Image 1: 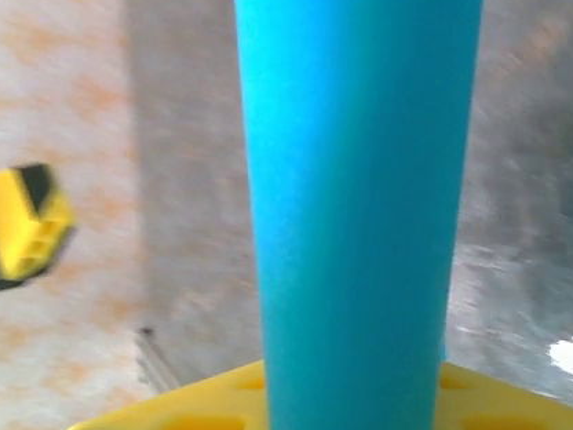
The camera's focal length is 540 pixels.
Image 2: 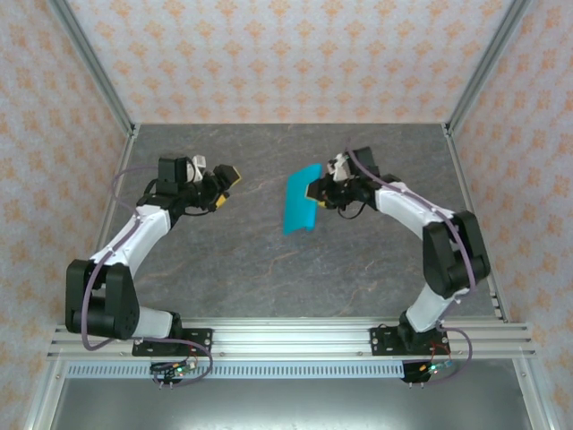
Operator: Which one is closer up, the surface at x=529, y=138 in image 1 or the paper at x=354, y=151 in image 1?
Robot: the paper at x=354, y=151 in image 1
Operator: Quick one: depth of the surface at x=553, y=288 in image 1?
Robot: about 19.5 cm
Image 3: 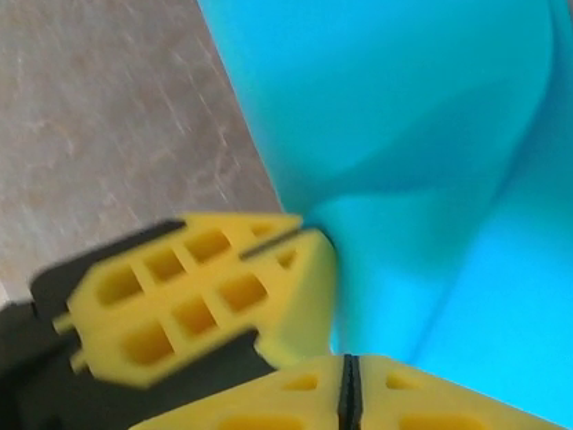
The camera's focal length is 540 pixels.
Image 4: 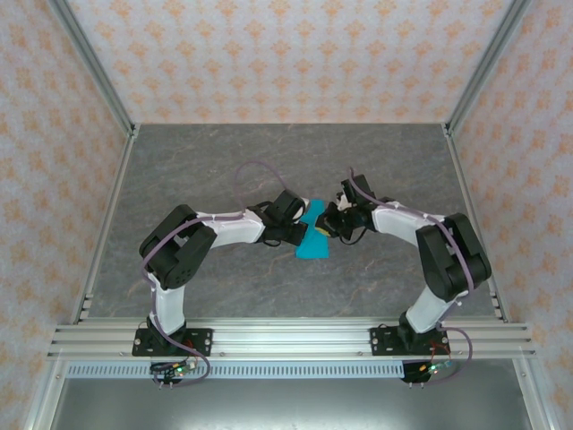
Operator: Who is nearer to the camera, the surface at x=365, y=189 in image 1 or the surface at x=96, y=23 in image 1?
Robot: the surface at x=365, y=189 in image 1
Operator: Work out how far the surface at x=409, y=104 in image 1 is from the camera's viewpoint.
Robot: about 3.8 cm
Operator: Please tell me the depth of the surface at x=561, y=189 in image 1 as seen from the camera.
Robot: about 18.4 cm
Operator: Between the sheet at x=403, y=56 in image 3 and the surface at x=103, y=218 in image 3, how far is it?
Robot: about 22.2 cm
